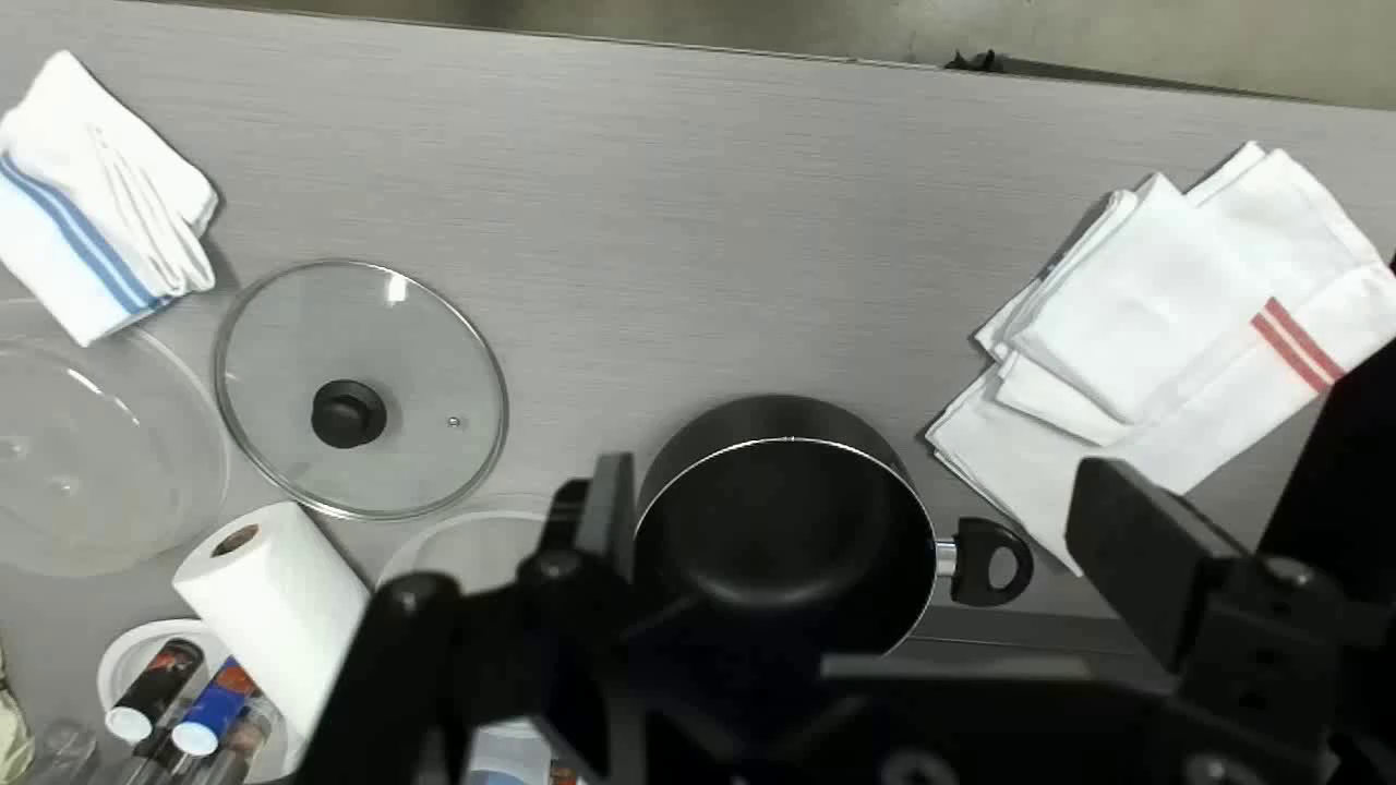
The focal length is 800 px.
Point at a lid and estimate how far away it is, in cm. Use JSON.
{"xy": [356, 369], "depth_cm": 67.6}
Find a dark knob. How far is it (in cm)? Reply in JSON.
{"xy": [346, 410], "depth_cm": 62.8}
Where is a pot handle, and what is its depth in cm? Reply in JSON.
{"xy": [982, 538], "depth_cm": 61.8}
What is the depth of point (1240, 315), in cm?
63.3
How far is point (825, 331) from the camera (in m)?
0.660
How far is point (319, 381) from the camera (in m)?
0.681
